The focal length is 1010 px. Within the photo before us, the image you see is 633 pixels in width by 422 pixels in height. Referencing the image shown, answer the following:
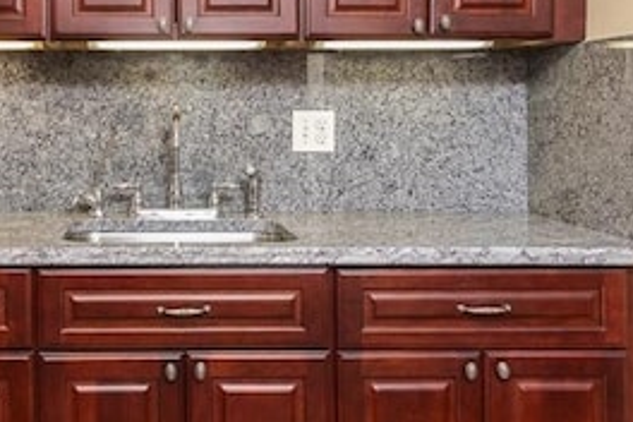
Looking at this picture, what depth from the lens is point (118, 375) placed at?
2.05 metres

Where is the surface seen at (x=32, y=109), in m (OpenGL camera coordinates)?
(-0.78, 0.28, -2.69)

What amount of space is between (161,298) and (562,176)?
3.74 ft

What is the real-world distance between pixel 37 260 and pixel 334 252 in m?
0.61

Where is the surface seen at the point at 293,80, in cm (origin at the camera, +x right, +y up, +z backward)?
(-7, 36, -279)

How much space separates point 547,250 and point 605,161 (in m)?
0.40

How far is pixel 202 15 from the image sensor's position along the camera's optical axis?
242cm

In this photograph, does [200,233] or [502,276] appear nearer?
[502,276]

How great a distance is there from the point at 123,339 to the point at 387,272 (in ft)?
1.83

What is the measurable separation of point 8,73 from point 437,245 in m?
1.30

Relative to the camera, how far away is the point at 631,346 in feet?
7.19

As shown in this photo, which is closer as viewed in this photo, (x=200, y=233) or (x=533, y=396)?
(x=533, y=396)

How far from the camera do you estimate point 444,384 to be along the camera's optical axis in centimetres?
214

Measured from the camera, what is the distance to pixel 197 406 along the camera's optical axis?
207cm

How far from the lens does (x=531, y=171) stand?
285 centimetres

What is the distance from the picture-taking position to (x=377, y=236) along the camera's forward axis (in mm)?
2298

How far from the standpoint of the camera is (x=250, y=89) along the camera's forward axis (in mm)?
2772

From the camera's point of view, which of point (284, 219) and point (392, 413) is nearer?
point (392, 413)

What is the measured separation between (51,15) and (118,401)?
95 centimetres

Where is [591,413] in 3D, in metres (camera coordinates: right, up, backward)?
(0.55, -0.41, -2.18)

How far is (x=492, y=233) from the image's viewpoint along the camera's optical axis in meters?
2.37
